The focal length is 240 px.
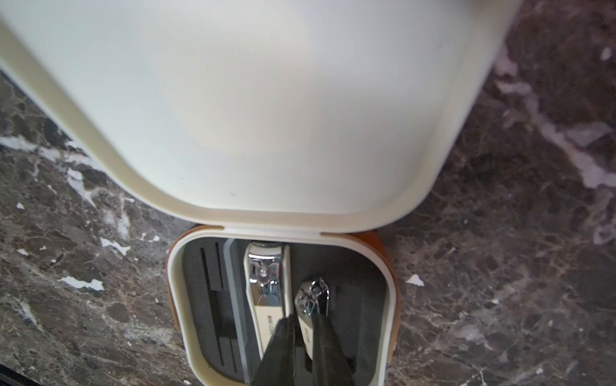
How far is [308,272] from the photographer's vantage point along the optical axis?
0.111 metres

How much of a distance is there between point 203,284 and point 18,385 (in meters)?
0.248

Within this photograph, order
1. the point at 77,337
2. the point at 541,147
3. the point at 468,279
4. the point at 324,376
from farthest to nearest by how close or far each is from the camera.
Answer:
the point at 77,337 → the point at 468,279 → the point at 541,147 → the point at 324,376

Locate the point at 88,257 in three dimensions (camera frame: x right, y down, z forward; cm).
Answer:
(-13.5, 3.7, 14.3)

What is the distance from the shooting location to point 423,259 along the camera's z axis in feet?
0.386

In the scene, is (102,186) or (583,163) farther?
(102,186)

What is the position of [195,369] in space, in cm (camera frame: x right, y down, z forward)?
(-6.5, 9.4, 13.6)

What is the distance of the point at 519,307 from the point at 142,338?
22.5cm

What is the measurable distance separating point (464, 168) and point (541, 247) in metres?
0.050

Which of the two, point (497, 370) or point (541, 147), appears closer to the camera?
point (541, 147)

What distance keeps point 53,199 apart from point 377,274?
0.179 metres

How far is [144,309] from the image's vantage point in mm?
153

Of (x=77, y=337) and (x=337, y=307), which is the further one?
(x=77, y=337)

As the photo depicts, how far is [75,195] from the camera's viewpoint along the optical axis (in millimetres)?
129

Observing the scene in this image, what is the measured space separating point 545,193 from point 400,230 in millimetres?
58

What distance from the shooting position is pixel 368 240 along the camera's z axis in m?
0.103

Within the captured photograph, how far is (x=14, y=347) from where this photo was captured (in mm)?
186

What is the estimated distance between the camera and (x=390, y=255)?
119 mm

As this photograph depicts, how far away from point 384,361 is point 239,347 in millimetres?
77

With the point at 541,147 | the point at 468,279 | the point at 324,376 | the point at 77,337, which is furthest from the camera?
the point at 77,337

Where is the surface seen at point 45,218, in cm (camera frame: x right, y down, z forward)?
(-15.5, 1.4, 13.7)

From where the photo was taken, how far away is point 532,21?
0.274ft

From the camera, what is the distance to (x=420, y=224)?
0.367ft
